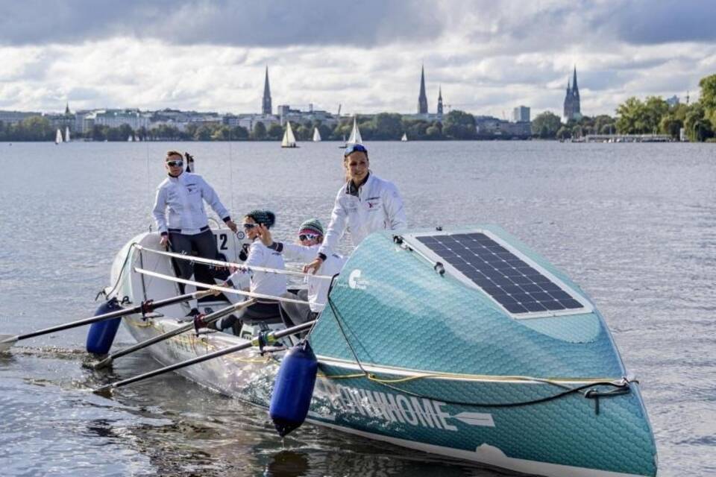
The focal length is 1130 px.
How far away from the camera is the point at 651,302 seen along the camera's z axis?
19.1 metres

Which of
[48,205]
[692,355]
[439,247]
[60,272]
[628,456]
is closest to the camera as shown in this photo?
[628,456]

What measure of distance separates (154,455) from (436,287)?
3472 mm

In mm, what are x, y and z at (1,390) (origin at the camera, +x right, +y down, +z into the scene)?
(-4346, 1861, 13812)

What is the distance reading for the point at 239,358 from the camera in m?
12.2

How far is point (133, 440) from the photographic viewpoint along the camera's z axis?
11742mm

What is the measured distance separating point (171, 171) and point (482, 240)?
5737 millimetres

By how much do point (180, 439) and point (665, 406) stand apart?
5318 millimetres

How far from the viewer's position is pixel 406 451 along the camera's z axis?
34.5 feet

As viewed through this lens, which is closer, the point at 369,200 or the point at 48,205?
the point at 369,200

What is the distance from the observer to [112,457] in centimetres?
1117

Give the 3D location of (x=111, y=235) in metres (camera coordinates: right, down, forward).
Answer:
(-7.27, -0.10, 33.38)

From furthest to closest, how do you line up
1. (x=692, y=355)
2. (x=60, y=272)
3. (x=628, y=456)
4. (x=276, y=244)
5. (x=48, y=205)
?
(x=48, y=205) > (x=60, y=272) > (x=692, y=355) > (x=276, y=244) > (x=628, y=456)

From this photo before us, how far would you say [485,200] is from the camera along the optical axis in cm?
4803

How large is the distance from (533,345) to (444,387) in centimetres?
86

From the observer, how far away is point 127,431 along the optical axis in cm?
1205

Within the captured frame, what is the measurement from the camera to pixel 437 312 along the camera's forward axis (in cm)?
967

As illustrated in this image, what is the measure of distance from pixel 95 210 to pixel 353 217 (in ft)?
111

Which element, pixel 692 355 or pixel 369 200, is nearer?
pixel 369 200

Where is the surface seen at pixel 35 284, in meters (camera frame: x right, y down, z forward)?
(-6.44, 0.92, 22.59)

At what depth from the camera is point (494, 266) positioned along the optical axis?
33.7ft

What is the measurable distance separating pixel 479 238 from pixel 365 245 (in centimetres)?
116

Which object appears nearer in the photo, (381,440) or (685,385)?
(381,440)
